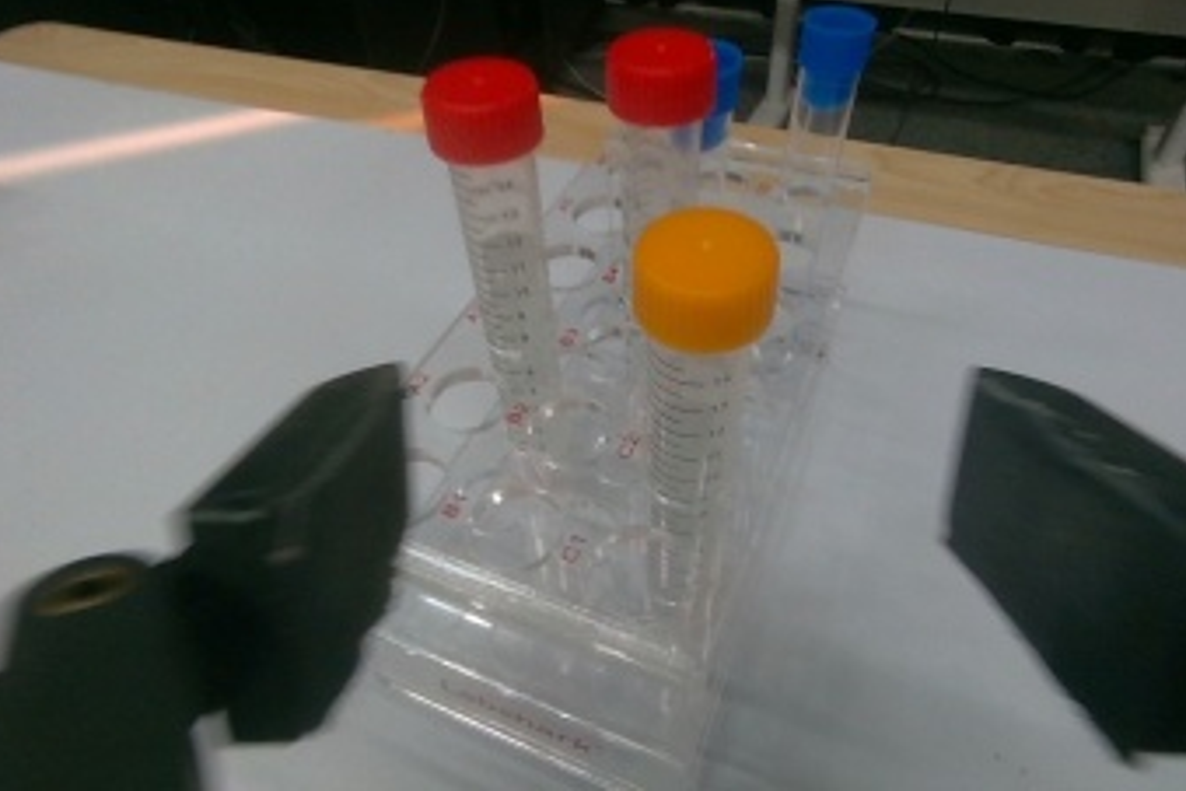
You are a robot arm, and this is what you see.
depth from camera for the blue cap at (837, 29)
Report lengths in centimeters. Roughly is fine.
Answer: I'd say 17 centimeters.
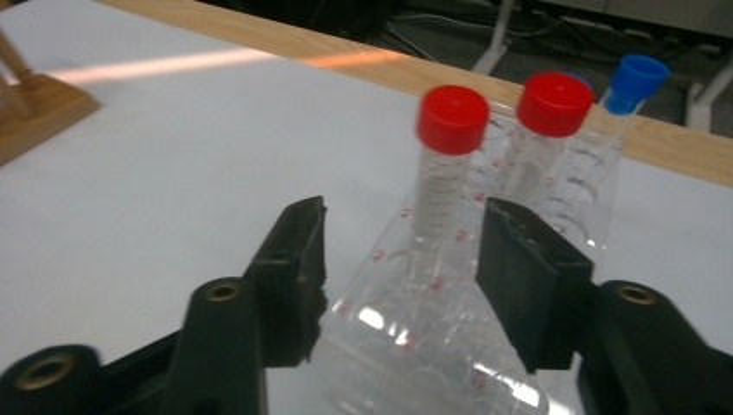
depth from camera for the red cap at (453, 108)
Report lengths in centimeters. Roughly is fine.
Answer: I'd say 11 centimeters.
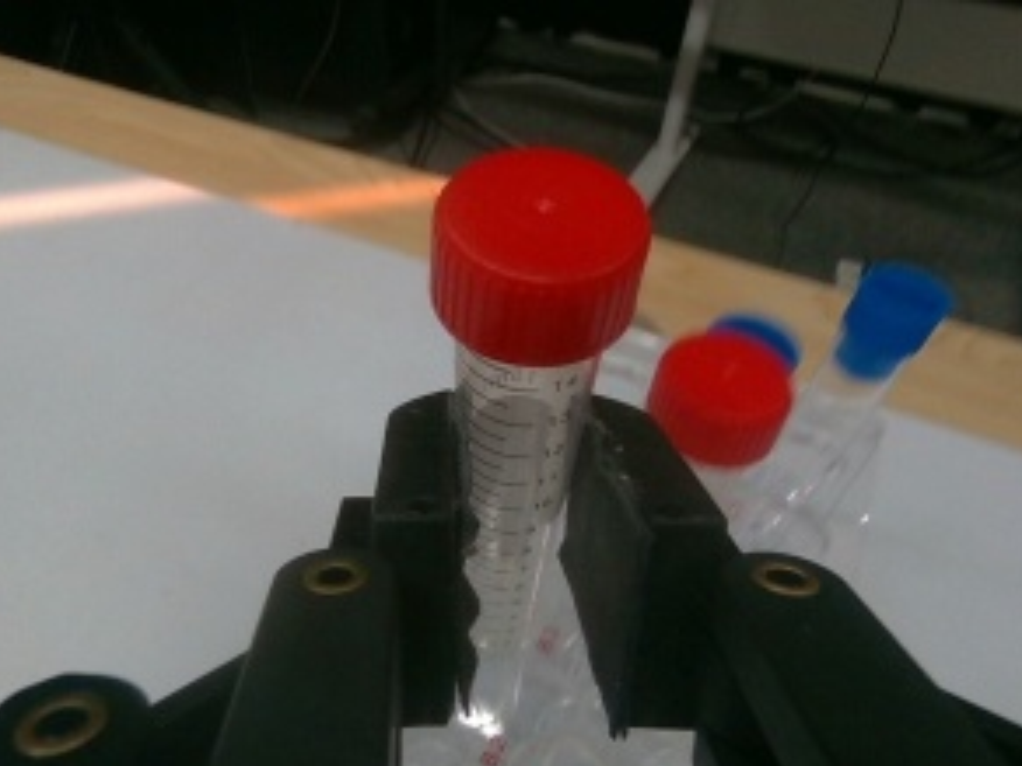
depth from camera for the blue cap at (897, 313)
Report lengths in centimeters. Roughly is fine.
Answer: I'd say 14 centimeters.
